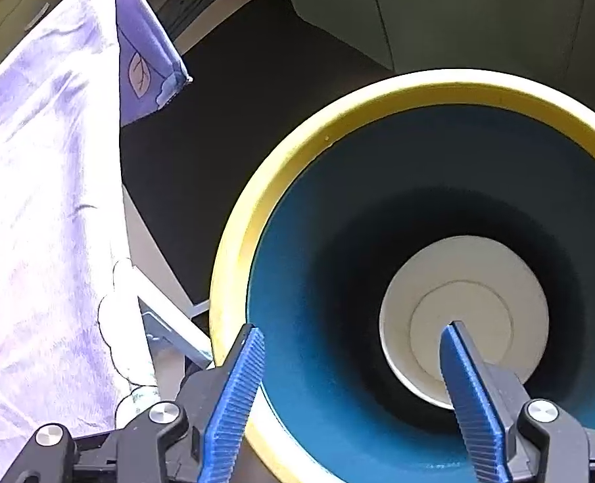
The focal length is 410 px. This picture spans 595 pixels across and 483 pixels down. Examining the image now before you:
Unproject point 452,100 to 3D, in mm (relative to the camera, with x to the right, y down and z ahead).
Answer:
(84, -79, 204)

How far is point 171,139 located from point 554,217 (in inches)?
46.34

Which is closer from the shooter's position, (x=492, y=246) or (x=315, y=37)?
(x=492, y=246)

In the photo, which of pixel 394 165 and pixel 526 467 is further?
pixel 394 165

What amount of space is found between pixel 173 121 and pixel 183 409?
127.6 cm

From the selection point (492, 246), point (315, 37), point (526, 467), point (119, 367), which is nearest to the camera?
point (526, 467)

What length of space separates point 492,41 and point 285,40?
2.605 feet

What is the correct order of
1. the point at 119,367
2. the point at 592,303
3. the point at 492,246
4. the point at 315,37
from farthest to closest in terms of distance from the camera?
the point at 315,37, the point at 492,246, the point at 592,303, the point at 119,367

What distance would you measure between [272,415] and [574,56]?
0.50 metres

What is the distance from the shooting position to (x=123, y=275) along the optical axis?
0.17 meters

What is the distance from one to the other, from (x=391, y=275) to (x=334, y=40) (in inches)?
38.85

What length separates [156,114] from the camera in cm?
127.3

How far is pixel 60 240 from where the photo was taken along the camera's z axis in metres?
0.20

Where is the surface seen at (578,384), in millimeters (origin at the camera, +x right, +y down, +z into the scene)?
(155, 83, 178)

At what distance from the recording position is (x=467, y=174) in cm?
23.8

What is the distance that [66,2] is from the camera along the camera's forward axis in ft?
0.89

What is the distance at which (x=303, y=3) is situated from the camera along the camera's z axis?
96.8cm

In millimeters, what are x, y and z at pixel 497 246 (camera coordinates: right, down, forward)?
(142, 4, 266)

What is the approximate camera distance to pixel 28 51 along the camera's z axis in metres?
0.27

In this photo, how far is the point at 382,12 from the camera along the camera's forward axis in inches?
27.35

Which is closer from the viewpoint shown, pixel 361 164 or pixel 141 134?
pixel 361 164

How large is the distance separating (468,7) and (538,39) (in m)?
0.12

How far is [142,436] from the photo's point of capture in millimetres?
72
